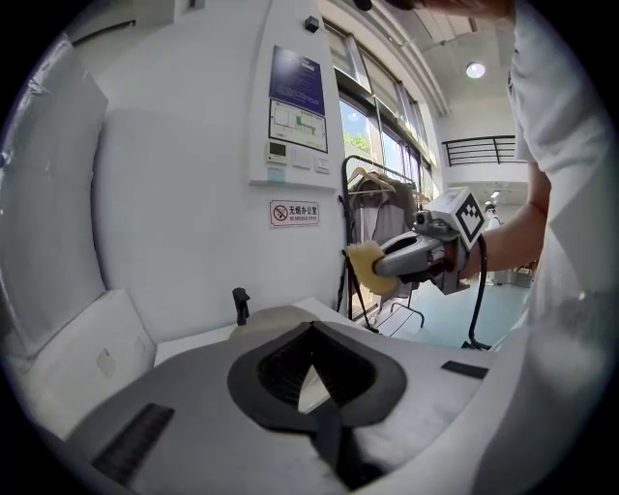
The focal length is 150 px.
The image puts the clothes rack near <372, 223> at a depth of 0.864 m.
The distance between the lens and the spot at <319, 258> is 0.734 m.
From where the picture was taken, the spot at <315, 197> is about 0.685 m away.
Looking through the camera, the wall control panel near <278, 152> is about 0.511 m away.
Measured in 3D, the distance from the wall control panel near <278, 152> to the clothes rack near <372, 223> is 0.667 m.
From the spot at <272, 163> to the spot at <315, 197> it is 0.260 m.
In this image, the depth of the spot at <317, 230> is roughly 0.711 m.
